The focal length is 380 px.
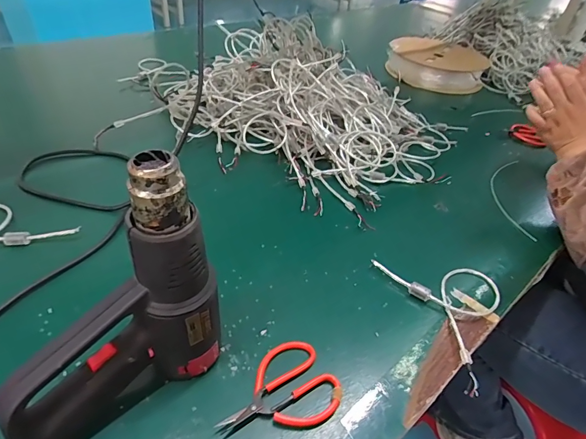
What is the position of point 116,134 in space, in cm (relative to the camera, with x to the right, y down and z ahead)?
(-30.5, -14.8, 66.5)

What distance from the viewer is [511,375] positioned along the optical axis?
0.670 m

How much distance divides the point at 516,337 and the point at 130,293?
2.058 ft

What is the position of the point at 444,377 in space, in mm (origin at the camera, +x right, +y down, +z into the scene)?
(161, 169, 396)

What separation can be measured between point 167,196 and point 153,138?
0.480 metres

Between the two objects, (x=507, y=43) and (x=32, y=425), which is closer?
(x=32, y=425)

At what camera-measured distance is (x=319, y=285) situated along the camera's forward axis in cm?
47.6

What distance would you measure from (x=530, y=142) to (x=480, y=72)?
32.6cm

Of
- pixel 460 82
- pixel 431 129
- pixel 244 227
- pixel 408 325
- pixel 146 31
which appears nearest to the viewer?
pixel 408 325

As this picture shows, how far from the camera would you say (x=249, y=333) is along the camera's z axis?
0.417 metres

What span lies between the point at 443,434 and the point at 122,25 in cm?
198.0

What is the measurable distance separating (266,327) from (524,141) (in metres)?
0.738

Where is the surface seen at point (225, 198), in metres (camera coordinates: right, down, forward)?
(-0.105, -0.032, 0.600)

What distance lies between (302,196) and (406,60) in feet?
2.120

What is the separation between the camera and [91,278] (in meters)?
0.453

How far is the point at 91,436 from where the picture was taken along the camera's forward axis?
1.085 ft

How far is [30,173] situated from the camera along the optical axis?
0.591 meters

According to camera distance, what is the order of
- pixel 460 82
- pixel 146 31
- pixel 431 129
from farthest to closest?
1. pixel 146 31
2. pixel 460 82
3. pixel 431 129

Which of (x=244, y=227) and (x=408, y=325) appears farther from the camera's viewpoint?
(x=244, y=227)

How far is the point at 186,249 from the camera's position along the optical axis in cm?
28.3

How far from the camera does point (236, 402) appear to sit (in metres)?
0.360

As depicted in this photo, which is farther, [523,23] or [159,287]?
[523,23]

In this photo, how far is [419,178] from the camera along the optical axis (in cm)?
65.8
